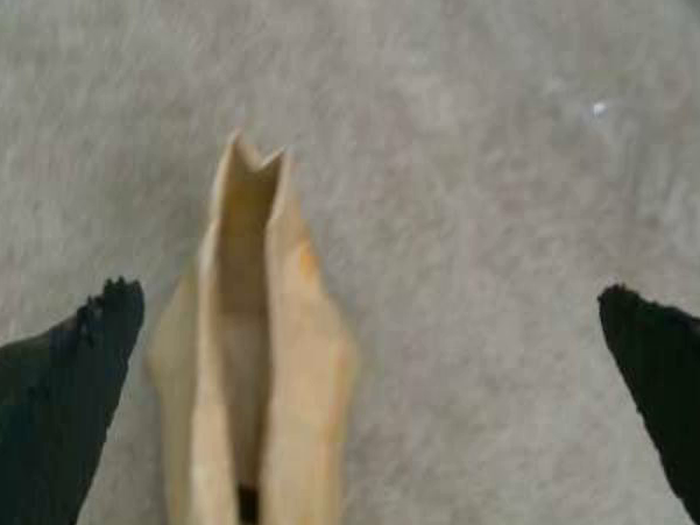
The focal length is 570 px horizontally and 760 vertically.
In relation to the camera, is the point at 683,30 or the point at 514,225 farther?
the point at 683,30

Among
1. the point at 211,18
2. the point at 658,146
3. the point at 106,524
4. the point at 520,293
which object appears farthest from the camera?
the point at 658,146

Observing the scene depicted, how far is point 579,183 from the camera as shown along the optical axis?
1.270 feet

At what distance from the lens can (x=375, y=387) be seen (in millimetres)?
283

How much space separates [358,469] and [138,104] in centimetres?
16.3

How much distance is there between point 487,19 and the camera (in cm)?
37.5

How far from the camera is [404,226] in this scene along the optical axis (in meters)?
0.312

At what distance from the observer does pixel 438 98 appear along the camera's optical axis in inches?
13.47

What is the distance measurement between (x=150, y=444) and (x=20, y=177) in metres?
0.097

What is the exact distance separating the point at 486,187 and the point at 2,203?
254 mm

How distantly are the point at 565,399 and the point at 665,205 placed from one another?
0.163m

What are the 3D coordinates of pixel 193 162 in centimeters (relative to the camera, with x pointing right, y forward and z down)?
(-7.3, 26.2, -3.5)

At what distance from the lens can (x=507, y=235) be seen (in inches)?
13.64

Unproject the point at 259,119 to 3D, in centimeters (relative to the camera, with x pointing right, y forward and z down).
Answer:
(-4.6, 28.3, -5.3)

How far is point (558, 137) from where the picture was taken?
0.386m

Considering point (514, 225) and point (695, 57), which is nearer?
point (514, 225)

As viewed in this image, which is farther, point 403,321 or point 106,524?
point 403,321

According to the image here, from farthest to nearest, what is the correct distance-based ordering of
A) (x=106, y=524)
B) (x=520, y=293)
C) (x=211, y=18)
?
1. (x=520, y=293)
2. (x=211, y=18)
3. (x=106, y=524)

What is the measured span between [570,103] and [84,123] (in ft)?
1.016

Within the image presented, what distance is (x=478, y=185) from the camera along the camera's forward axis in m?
0.343

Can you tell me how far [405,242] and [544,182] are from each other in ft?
0.382

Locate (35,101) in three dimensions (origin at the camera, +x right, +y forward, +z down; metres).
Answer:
(-0.132, 0.235, -0.050)

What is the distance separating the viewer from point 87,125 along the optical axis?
0.243 meters
